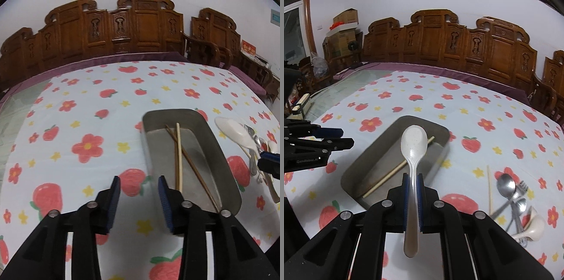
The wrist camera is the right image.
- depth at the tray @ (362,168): 22 centimeters.
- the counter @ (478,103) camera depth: 45 centimeters.
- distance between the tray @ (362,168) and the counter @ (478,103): 43 centimeters.
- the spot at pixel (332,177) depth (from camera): 23 centimeters.
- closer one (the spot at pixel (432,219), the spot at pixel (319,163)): The spot at pixel (432,219).
